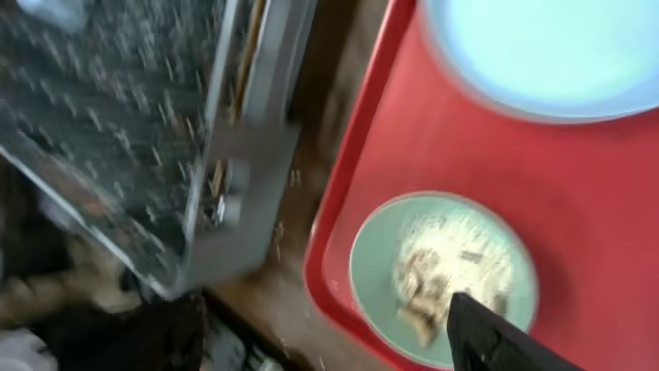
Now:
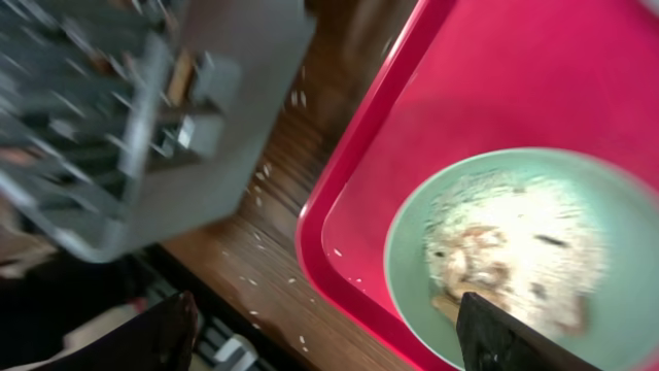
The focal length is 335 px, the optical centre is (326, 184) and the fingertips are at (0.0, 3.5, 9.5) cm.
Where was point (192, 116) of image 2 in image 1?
[224, 195]
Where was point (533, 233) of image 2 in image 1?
[457, 252]
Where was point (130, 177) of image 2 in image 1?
[187, 240]
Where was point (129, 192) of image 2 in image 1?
[186, 249]
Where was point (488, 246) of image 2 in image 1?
[430, 263]
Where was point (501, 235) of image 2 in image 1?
[437, 254]
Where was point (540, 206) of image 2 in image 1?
[457, 232]
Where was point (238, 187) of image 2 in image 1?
[262, 243]
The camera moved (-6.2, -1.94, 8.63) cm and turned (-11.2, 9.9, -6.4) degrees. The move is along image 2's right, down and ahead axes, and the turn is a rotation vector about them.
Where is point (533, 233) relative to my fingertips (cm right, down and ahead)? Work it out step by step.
In image 1: (457, 252)
Lens distortion: small
Without the rotation = (457, 252) rotated by (11.2, -9.9, 6.4) degrees = (388, 194)
Shift in x = 388 − 533 = -145 px
Pixels from centre = 388 − 326 = 62 px
Depth = (focal length × move right − pixels from centre × move ahead) ÷ shift = (335 × (-6.2) − 62 × 8.63) ÷ (-145) = (-2077 − 535.06) ÷ (-145) = -2612.06 ÷ (-145) = 18.0 cm
Right of the camera = (x − centre x) × depth ÷ focal length = (533 − 326) × 18.0 ÷ 335 = 11.1 cm
Down from the camera = (y − centre y) × depth ÷ focal length = (233 − 184) × 18.0 ÷ 335 = 2.6 cm
Offset = (right, down, depth) − fingertips = (11.1, 2.6, 18.0) − (0.0, 3.5, 9.5) = (11.1, -0.9, 8.5) cm
Between the fingers? no
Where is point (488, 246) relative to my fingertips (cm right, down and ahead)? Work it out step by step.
In image 1: (430, 263)
Lens distortion: small
Without the rotation = (430, 263) rotated by (11.2, -9.9, 6.4) degrees = (362, 202)
Shift in x = 362 − 488 = -126 px
Pixels from centre = 362 − 326 = 36 px
Depth = (focal length × move right − pixels from centre × move ahead) ÷ shift = (335 × (-6.2) − 36 × 8.63) ÷ (-126) = (-2077 − 310.68) ÷ (-126) = -2387.68 ÷ (-126) = 18.9 cm
Right of the camera = (x − centre x) × depth ÷ focal length = (488 − 326) × 18.9 ÷ 335 = 9.1 cm
Down from the camera = (y − centre y) × depth ÷ focal length = (246 − 184) × 18.9 ÷ 335 = 3.5 cm
Offset = (right, down, depth) − fingertips = (9.1, 3.5, 18.9) − (0.0, 3.5, 9.5) = (9.1, 0.0, 9.4) cm
Between the fingers? no
